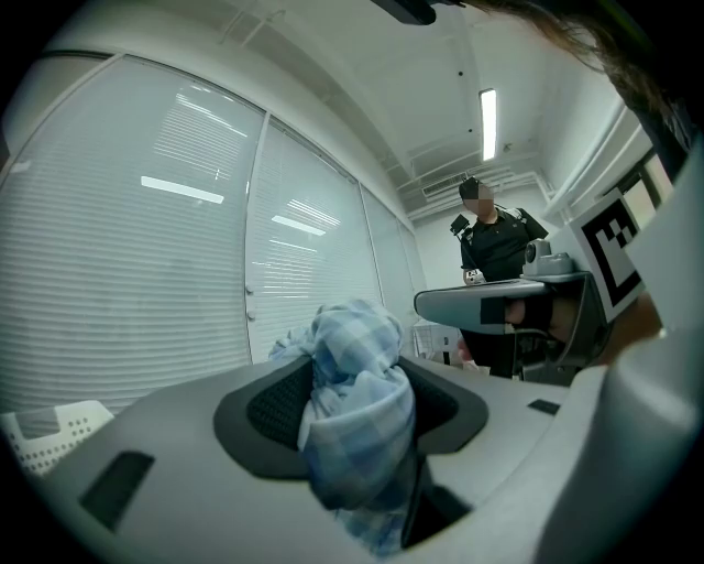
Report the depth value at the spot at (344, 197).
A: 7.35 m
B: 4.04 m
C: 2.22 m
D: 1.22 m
D
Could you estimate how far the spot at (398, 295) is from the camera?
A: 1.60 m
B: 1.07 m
A
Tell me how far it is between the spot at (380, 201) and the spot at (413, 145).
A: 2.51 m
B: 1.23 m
B
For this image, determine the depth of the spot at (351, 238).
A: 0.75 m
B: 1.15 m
B
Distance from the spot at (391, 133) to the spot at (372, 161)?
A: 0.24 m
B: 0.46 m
B
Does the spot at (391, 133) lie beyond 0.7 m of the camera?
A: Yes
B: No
A
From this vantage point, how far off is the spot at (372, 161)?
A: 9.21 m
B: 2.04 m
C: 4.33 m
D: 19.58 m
B
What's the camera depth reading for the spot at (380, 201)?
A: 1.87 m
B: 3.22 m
A
